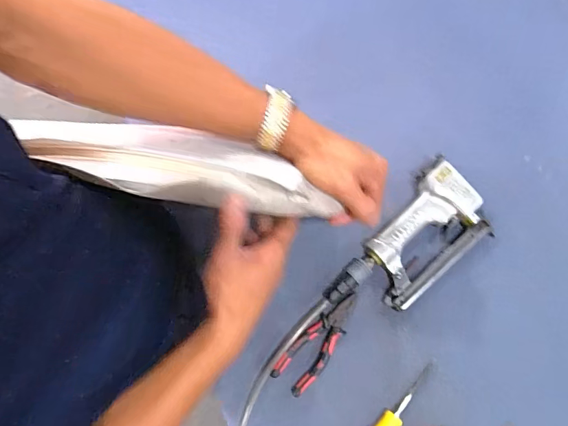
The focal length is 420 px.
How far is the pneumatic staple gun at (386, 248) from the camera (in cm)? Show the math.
Edge pixels: (332, 307), (467, 181)
Actual size ≈ 25.5 cm
Apparent size = sqrt((467 - 332)^2 + (307 - 181)^2) = 185 px
Depth = focal length * actual size / apparent size = 420 * 25.5 / 185 = 57.9 cm
